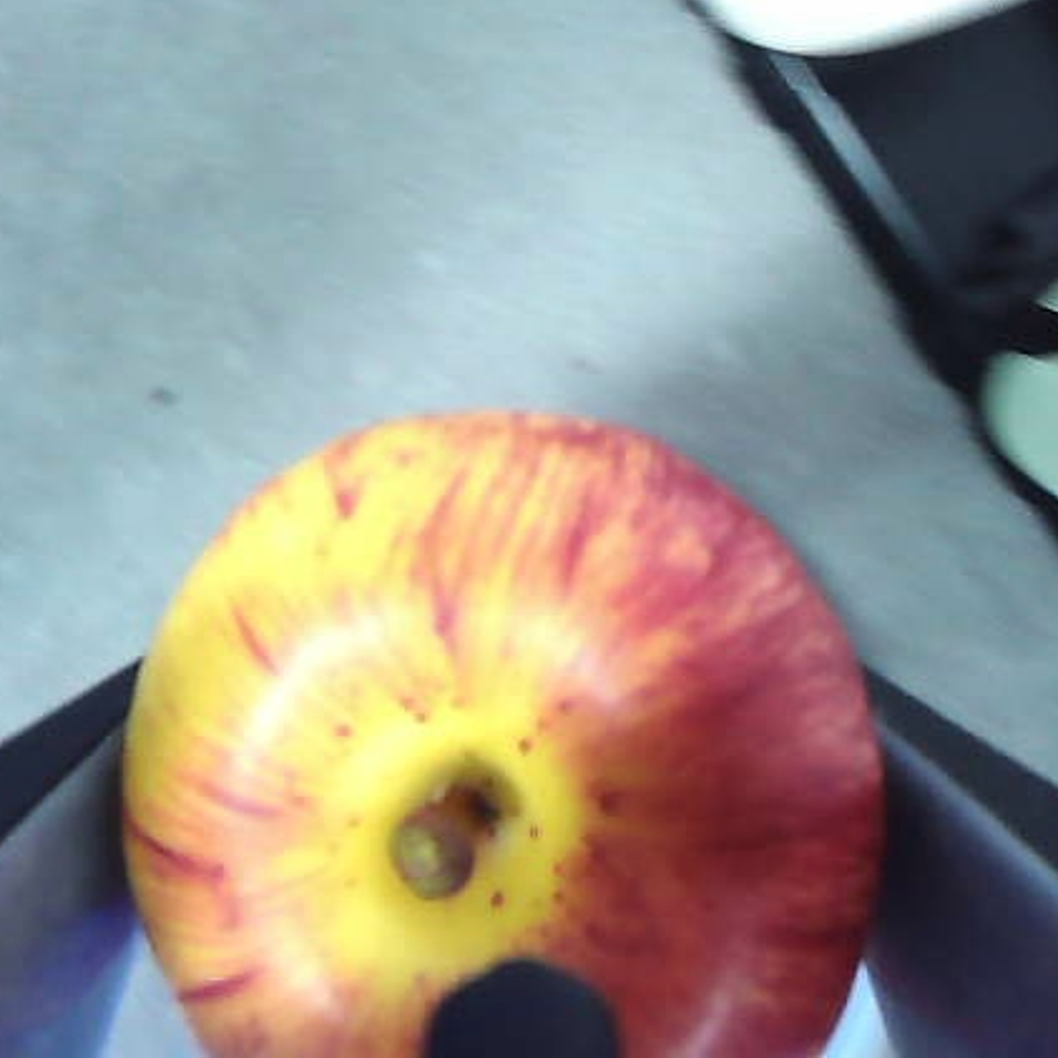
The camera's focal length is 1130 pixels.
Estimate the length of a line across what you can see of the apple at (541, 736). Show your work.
Physical size ≈ 6.1 cm
Edges: (126, 736), (873, 736)
Apparent size = 873 - 126 = 747 px
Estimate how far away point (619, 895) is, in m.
0.09
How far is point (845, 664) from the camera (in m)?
0.09
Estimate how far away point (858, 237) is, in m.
0.35
